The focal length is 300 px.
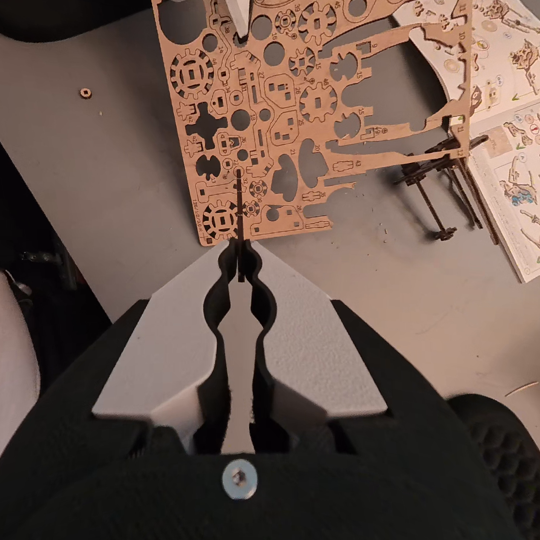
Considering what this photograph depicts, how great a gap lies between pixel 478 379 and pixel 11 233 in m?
0.472

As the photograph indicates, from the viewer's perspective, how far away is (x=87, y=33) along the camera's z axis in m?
0.231

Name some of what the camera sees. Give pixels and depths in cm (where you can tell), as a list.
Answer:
- grey counter [372, 317]
- wooden parts sheet [274, 90]: 19.3 cm
- tiny wooden ring [85, 93]
- open instruction booklet [529, 180]: 31.1 cm
- thin wooden rod [239, 204]: 18.9 cm

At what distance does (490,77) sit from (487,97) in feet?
0.059

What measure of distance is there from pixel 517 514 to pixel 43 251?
482 millimetres

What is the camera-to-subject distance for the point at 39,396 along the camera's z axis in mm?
267

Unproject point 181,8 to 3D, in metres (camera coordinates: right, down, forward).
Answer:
(-0.077, -0.224, 0.252)

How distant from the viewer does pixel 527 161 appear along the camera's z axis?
12.31 inches

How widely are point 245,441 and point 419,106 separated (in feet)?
1.071

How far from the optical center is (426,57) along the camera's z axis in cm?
28.8

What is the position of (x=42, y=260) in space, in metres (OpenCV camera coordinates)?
(-0.251, -0.011, 0.311)

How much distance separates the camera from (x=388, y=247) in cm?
26.9

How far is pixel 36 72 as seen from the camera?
0.217 metres

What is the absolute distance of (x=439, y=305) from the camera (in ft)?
0.895

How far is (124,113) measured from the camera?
0.230 m
